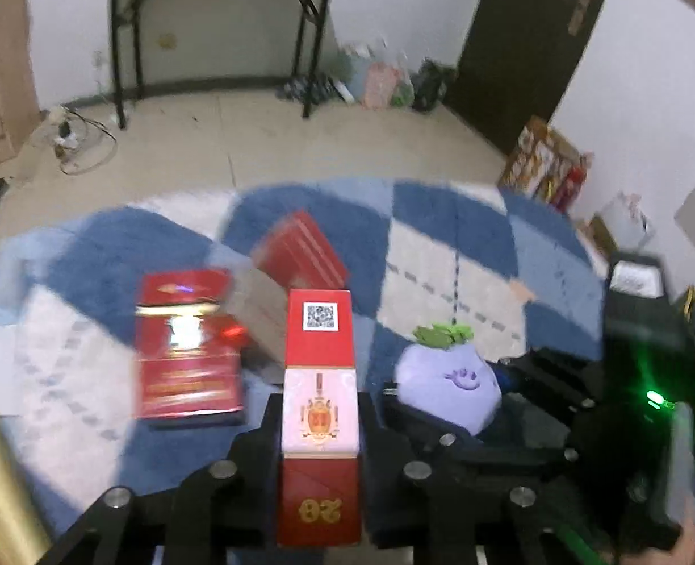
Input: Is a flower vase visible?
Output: no
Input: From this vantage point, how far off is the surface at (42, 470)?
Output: 12.7 cm
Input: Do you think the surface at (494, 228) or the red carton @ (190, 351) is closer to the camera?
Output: the red carton @ (190, 351)
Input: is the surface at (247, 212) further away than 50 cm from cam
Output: no
